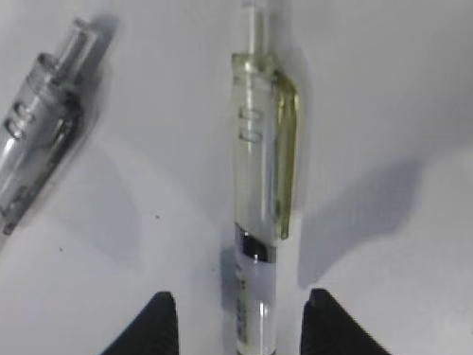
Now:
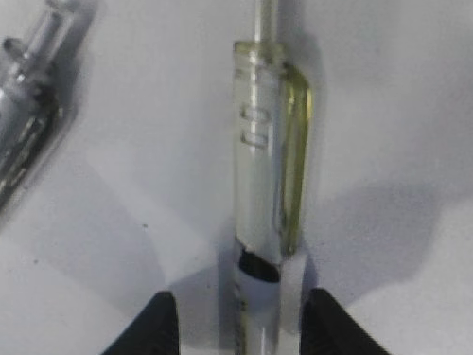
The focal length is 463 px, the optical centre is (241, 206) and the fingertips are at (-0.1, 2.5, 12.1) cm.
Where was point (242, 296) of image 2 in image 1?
[242, 276]
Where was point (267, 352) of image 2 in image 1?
[265, 326]
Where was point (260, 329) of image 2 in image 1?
[259, 305]
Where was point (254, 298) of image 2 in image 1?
[253, 277]
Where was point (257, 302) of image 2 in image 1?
[256, 281]
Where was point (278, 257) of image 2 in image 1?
[274, 241]
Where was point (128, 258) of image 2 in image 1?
[144, 245]
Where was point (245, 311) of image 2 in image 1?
[245, 290]
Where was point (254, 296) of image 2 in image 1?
[253, 276]
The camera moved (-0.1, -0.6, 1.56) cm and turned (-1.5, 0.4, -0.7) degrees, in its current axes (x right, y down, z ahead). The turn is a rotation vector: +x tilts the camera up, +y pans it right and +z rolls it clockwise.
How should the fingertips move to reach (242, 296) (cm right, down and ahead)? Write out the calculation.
Match in image 1: (242, 276)
Lens distortion: small
Corrected for the turn = (242, 276) rotated by (1.5, -0.4, 0.7) degrees = (238, 264)
Disparity in y = 264 − 296 = -32 px
Pixels from centre = 264 − 206 = 58 px
Depth = (focal length × move down − pixels from centre × move ahead) / disparity = (463 × (-0.6) − 58 × 1.56) / (-32) = (-277.8 − 90.48) / (-32) = -368.28 / (-32) = 11.5 cm
Right of the camera = (x − centre x) × depth / focal length = (242 − 241) × 11.5 / 463 = 0.0 cm
Down from the camera = (y − centre y) × depth / focal length = (296 − 206) × 11.5 / 463 = 2.2 cm
Offset = (right, down, depth) − fingertips = (0.0, 2.2, 11.5) − (-0.1, 2.5, 12.1) = (0.1, -0.3, -0.6) cm
Between the fingers? yes
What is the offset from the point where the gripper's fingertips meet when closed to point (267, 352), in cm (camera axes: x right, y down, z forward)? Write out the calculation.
Match in image 1: (265, 326)
Lens distortion: small
Corrected for the turn = (265, 326) rotated by (1.5, -0.4, 0.7) degrees = (260, 313)
Disparity in y = 313 − 352 = -39 px
Pixels from centre = 313 − 206 = 107 px
Depth = (focal length × move down − pixels from centre × move ahead) / disparity = (463 × (-0.6) − 107 × 1.56) / (-39) = (-277.8 − 166.92) / (-39) = -444.72 / (-39) = 11.4 cm
Right of the camera = (x − centre x) × depth / focal length = (267 − 241) × 11.4 / 463 = 0.6 cm
Down from the camera = (y − centre y) × depth / focal length = (352 − 206) × 11.4 / 463 = 3.6 cm
Offset = (right, down, depth) − fingertips = (0.6, 3.6, 11.4) − (-0.1, 2.5, 12.1) = (0.7, 1.1, -0.7) cm
Between the fingers? yes
